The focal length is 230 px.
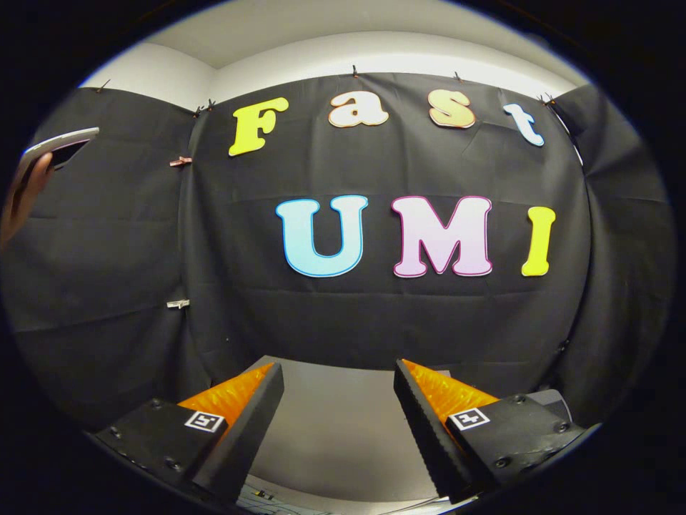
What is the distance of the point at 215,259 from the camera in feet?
2.856

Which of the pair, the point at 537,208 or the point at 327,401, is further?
the point at 537,208

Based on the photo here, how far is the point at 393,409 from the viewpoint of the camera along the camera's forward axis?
0.935 feet

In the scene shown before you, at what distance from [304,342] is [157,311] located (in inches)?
24.50

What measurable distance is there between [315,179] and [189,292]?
2.429 feet

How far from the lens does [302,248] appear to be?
814 millimetres

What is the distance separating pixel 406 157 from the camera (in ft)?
2.432

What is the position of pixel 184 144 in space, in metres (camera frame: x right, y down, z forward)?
(-0.745, -0.630, 0.792)

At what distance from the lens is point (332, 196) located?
788 mm

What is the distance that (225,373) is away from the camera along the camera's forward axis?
88.7 cm

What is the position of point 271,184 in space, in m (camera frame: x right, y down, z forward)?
(-0.266, -0.312, 0.808)

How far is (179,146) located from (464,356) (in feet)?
5.324

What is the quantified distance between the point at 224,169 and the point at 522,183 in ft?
3.961

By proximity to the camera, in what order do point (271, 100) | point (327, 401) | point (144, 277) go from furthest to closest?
point (271, 100) > point (144, 277) > point (327, 401)

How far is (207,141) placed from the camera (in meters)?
0.832

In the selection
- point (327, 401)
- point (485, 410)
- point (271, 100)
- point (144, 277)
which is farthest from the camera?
point (271, 100)

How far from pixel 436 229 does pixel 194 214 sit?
96.8cm

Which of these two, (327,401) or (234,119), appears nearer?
(327,401)

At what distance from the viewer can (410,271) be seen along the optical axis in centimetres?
77.9

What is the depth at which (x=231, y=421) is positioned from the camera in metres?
0.064

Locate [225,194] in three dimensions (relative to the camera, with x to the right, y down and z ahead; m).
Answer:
(-0.475, -0.300, 0.838)

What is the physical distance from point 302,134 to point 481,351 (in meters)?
1.207

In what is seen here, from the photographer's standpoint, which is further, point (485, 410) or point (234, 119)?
point (234, 119)
